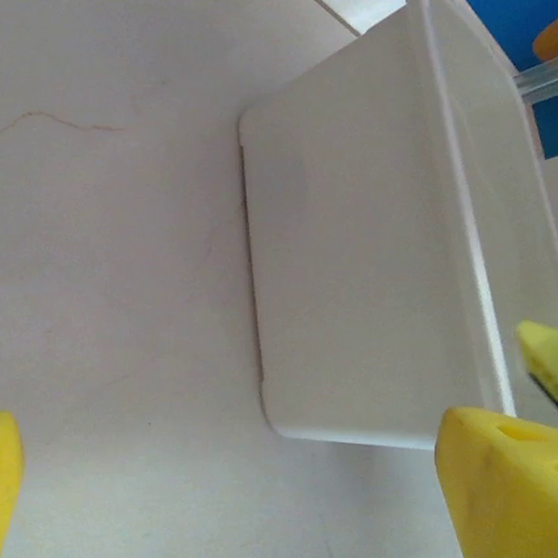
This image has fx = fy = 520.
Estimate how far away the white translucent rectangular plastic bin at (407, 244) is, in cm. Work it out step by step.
Actual span: about 26.9 cm
Edge pixels: (392, 16), (429, 446)
Apparent span = sqrt((429 - 392)^2 + (446 - 16)^2) = 432 px
Distance = focal length * actual span / apparent span = 520 * 26.9 / 432 = 32.4 cm
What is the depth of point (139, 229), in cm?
34.4
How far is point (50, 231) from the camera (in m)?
0.295
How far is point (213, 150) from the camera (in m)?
0.418
